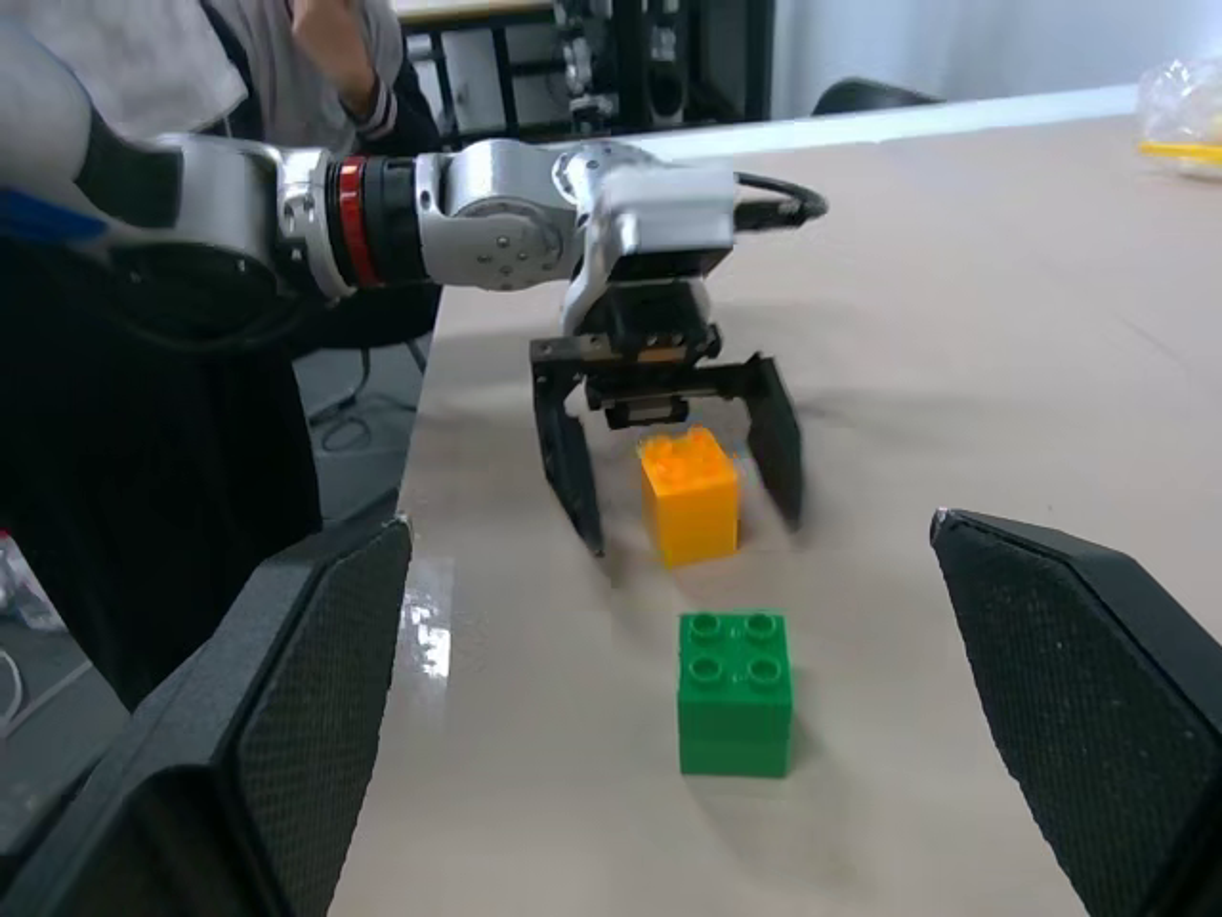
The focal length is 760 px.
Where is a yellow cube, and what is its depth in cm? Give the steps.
Position in the image: (690, 478)
Edges: (679, 437), (704, 558)
Apparent size = sqrt((704 - 679)^2 + (558 - 437)^2) = 124 px
Real size: about 4.7 cm
Distance = focal length * real size / apparent size = 760 * 4.7 / 124 = 28.8 cm
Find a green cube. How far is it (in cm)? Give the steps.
Position in the image: (736, 686)
Edges: (735, 614), (735, 774)
Apparent size = 774 - 614 = 160 px
Real size: about 4.6 cm
Distance = focal length * real size / apparent size = 760 * 4.6 / 160 = 21.8 cm
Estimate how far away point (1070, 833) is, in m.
0.074
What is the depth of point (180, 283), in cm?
32.5
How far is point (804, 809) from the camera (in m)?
0.209
